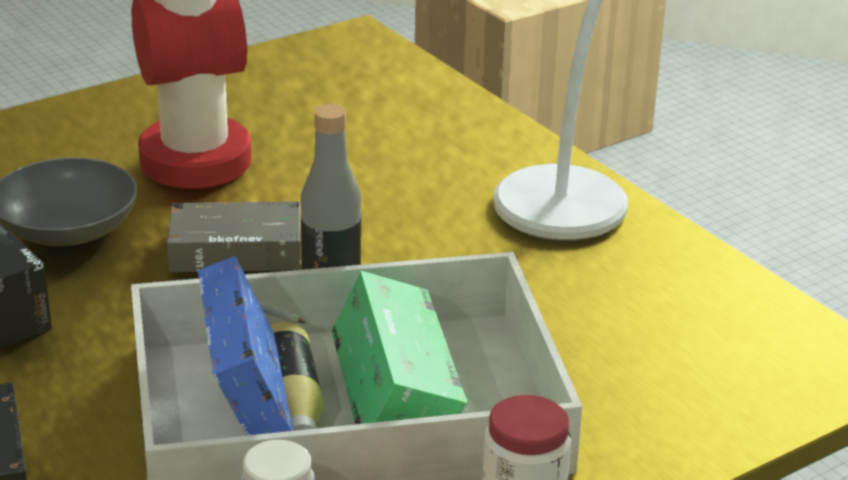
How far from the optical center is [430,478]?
1503 mm

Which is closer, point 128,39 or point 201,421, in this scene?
point 201,421

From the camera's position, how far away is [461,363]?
1.67m

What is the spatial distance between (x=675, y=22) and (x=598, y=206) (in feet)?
7.74

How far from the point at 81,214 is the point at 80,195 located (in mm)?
33

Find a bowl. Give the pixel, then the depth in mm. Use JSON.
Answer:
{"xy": [66, 200], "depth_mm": 1913}

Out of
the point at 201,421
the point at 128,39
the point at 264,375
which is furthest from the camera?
the point at 128,39

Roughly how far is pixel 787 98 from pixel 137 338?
2645mm

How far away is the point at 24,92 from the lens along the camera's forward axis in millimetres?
3879

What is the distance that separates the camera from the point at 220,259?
179.8 centimetres

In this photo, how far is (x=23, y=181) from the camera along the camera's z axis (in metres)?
1.90

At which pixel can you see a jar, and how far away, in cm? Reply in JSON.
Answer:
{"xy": [527, 440], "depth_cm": 135.4}

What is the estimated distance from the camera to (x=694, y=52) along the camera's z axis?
13.571 feet

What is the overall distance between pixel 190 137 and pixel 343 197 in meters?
0.36

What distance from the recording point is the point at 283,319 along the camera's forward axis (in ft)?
5.33

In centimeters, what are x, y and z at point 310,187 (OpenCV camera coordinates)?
(-11.0, -5.1, 165.2)

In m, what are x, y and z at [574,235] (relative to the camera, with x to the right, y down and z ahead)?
(0.165, -0.005, 1.866)

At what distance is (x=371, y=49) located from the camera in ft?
7.50

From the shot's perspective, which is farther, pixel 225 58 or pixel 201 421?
pixel 225 58
